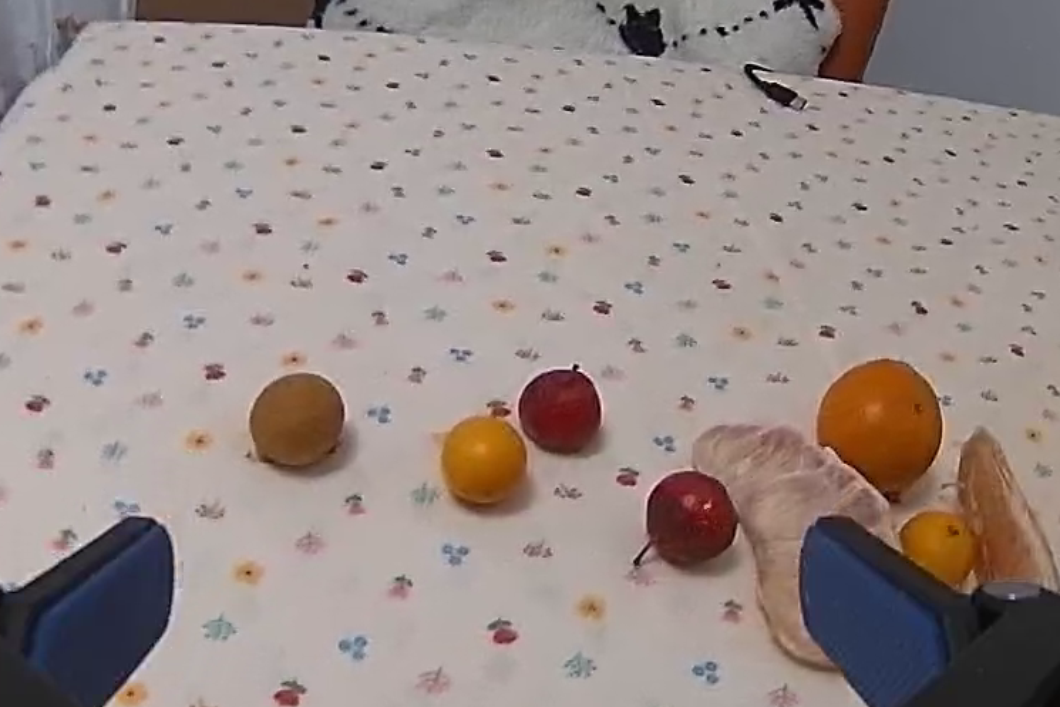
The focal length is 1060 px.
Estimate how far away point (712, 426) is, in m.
0.324
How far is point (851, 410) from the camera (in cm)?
31.2
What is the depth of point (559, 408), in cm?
31.6
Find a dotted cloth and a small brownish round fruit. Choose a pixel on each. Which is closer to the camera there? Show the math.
Dotted cloth: at (189, 218), depth ≈ 39.8 cm
Small brownish round fruit: at (300, 410), depth ≈ 29.1 cm
Compare the depths: 29.1 < 39.8
Closer to the camera: small brownish round fruit
